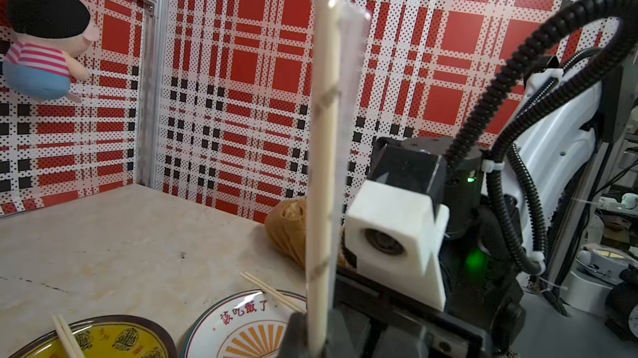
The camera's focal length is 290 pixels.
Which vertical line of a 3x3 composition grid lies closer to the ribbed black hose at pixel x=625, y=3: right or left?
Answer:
right
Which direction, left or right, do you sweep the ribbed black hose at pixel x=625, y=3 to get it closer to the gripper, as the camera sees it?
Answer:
left
